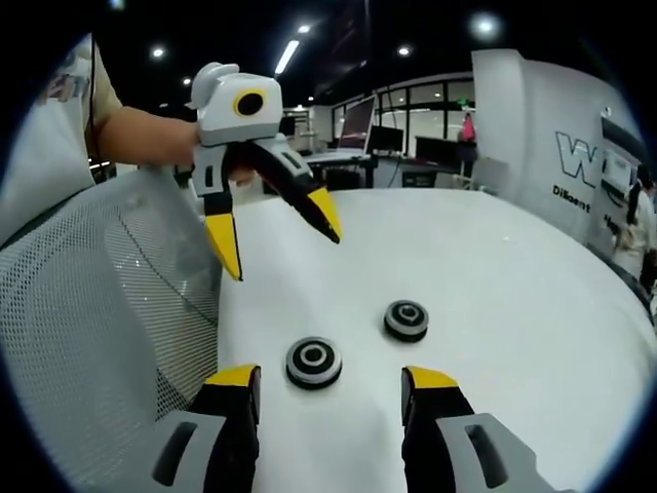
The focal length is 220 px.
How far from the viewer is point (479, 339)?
0.569ft

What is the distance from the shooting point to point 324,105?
391.7cm

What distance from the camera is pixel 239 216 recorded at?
475mm

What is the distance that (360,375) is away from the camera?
155 mm

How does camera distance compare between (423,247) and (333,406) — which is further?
(423,247)

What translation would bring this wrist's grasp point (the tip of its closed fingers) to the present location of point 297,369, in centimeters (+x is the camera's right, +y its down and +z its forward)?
(-2.9, 1.7, 1.5)

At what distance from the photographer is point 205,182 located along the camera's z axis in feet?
0.492

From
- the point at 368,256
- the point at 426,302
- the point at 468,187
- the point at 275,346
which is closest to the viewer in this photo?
the point at 275,346

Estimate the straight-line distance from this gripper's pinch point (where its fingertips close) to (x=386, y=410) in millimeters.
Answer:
60

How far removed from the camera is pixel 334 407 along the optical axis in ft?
0.430

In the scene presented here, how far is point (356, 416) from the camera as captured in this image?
124mm

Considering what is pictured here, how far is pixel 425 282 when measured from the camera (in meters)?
0.258

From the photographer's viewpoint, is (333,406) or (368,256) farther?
(368,256)

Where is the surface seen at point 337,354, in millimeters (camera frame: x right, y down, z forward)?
(4, 73, 154)

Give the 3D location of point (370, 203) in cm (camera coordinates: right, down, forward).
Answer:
(9.9, -14.3, 54.1)

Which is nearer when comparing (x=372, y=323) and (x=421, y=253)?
(x=372, y=323)

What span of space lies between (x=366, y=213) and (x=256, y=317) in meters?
0.356

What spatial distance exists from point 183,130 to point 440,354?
35.7cm

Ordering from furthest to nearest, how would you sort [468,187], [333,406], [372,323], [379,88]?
[379,88], [468,187], [372,323], [333,406]

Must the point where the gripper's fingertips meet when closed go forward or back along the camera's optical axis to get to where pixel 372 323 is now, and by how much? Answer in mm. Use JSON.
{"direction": "forward", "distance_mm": 79}

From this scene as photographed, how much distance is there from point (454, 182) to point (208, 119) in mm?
2290

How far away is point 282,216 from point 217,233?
1.081 feet

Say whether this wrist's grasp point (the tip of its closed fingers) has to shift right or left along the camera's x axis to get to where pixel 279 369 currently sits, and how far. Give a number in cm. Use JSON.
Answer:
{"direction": "left", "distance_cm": 4.6}

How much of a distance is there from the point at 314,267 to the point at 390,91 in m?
4.359

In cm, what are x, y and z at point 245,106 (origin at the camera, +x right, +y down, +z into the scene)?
(-7.2, -12.9, 13.9)

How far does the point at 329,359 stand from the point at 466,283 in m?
0.217

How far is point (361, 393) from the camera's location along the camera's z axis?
14.0 cm
